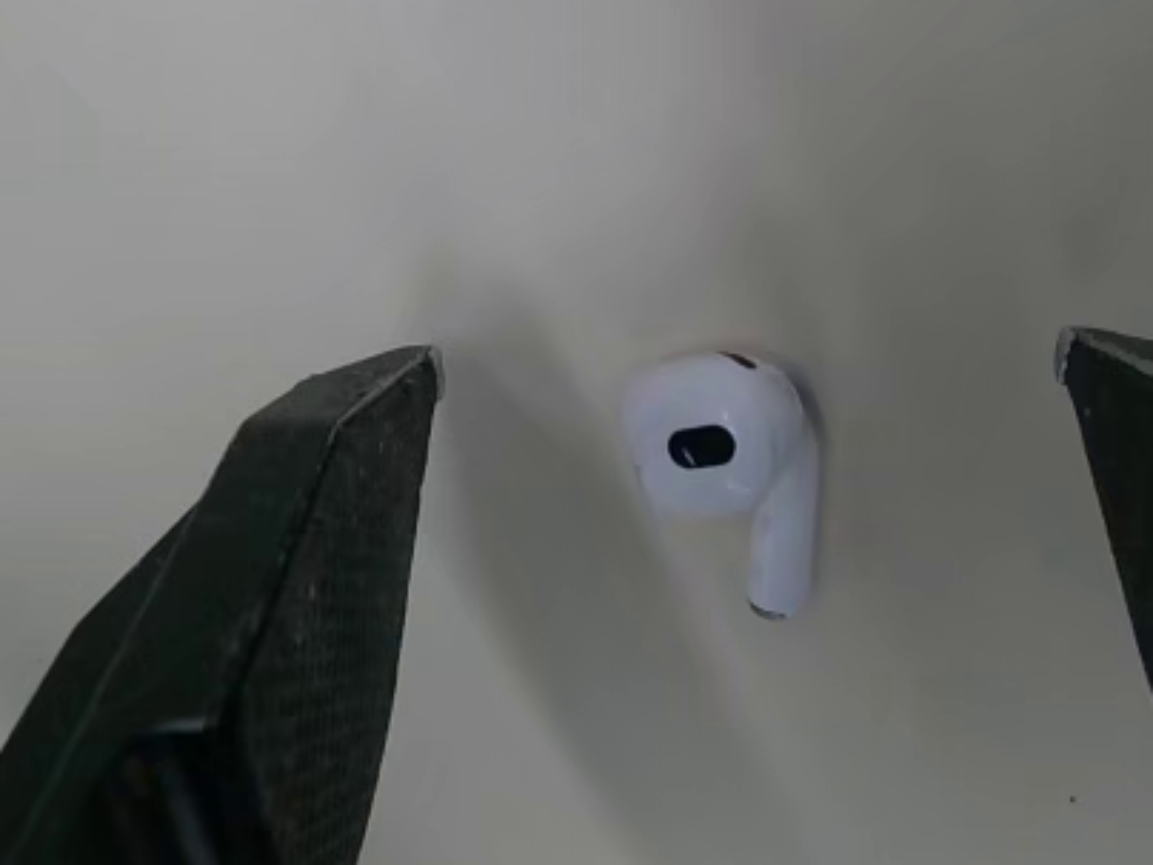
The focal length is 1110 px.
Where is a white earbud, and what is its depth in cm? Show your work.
Location: (720, 429)
Edge pixels: (668, 513), (817, 453)
Apparent size = √((817 − 668)² + (513 − 453)²) = 161 px
Real size ≈ 1.5 cm
Distance from the camera = focal length × real size / apparent size = 1110 × 1.5 / 161 = 10.3 cm
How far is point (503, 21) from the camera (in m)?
0.096
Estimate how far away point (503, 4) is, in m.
0.096
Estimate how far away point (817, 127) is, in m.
0.099
